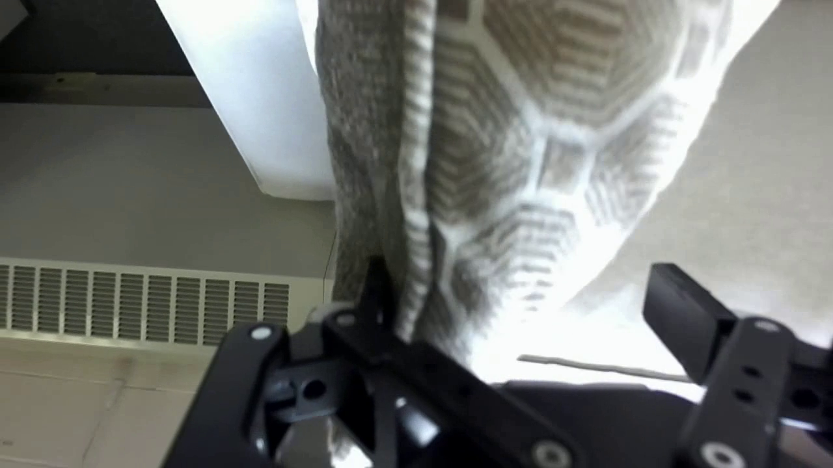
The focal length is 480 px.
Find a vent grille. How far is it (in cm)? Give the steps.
Pixel: (117, 304)
Opposite edges: (141, 341), (145, 269)
Size in pixels = √((145 - 141)² + (341 - 269)²) = 72 px
Real size ≈ 13.2 cm
Depth = focal length × real size / size in pixels = 480 × 13.2 / 72 = 88.0 cm
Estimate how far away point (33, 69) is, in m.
1.33
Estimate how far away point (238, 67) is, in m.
0.60
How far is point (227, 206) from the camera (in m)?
0.91
